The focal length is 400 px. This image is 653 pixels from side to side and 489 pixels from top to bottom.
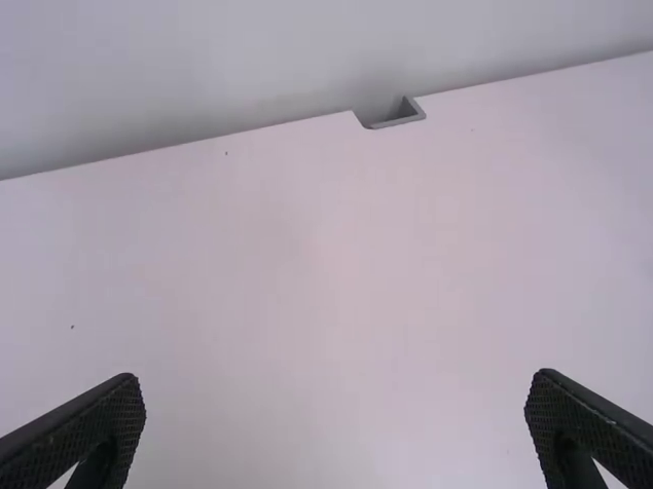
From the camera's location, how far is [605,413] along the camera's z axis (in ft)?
0.225

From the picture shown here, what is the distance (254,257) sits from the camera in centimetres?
27.8

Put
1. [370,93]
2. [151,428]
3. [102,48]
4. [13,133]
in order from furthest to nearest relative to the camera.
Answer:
[370,93] > [13,133] > [102,48] > [151,428]

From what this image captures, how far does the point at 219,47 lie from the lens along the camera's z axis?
0.999 ft

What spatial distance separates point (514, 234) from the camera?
313mm

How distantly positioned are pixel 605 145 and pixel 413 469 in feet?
1.183

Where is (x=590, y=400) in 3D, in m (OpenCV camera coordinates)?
(0.050, 0.029, 0.073)

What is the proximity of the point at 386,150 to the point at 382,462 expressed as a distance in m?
0.244

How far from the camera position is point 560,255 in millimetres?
306

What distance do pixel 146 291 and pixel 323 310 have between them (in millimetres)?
114

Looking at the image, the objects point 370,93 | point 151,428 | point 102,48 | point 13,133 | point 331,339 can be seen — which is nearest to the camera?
point 151,428

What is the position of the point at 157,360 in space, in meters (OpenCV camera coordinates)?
(-0.098, 0.067, 0.234)

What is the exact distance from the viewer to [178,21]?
0.915ft

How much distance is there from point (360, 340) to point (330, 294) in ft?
0.120

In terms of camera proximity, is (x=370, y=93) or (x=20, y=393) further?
(x=370, y=93)

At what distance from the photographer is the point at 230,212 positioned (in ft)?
0.976

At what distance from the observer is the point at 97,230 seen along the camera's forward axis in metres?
0.278

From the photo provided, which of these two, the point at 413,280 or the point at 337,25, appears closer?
the point at 413,280

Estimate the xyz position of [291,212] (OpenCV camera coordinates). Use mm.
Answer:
(-26, -24, 303)

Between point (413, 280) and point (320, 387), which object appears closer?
point (320, 387)

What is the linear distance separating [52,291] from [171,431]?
0.118m

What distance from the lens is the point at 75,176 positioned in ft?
0.993

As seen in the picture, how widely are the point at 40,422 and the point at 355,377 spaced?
189 mm
